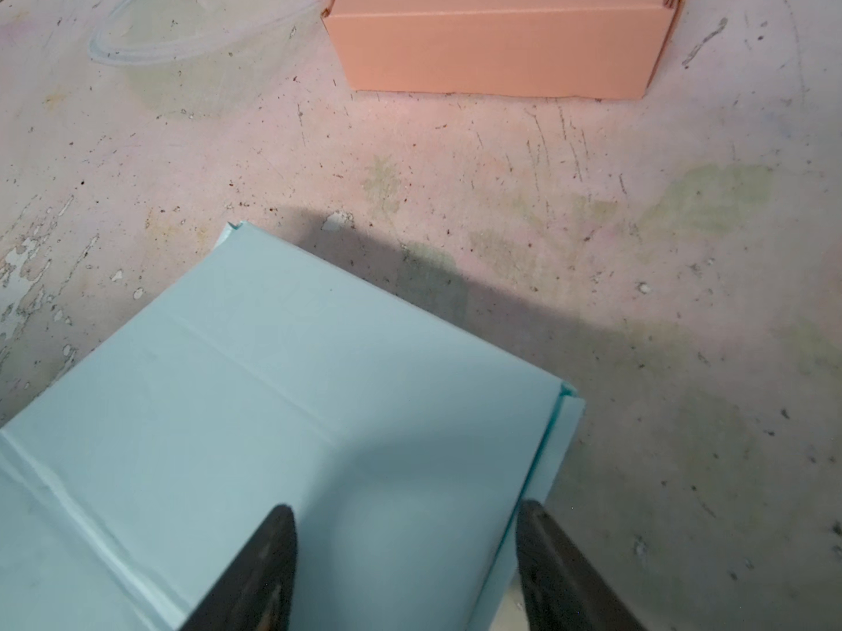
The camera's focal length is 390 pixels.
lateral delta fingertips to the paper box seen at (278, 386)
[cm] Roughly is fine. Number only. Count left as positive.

+4

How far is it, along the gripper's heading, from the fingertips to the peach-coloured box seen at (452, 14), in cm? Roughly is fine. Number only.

14

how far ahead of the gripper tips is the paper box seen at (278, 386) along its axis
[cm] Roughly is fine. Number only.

4

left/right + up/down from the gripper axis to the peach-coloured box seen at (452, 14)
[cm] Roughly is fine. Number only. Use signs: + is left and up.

[-2, +11]

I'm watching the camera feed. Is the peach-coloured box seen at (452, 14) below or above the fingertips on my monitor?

above

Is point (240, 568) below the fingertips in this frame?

yes

